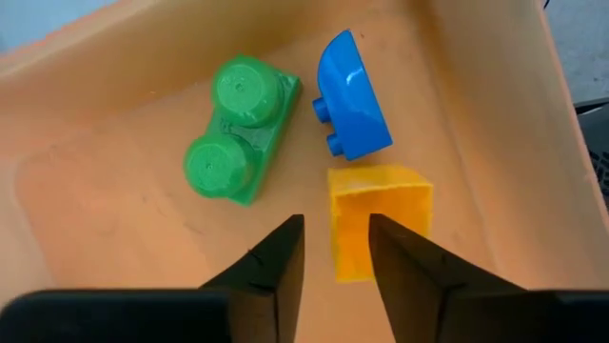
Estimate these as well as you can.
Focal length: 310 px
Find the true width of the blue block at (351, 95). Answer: 2.4 centimeters
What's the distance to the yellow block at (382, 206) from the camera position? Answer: 11.3 centimeters
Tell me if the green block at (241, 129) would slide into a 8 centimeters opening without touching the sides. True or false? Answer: true
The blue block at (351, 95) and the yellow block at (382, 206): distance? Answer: 4.5 centimeters
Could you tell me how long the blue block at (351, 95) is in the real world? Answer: 4.5 centimeters
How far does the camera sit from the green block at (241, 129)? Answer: 13.5 centimeters
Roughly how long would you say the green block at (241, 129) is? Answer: 5.9 centimeters
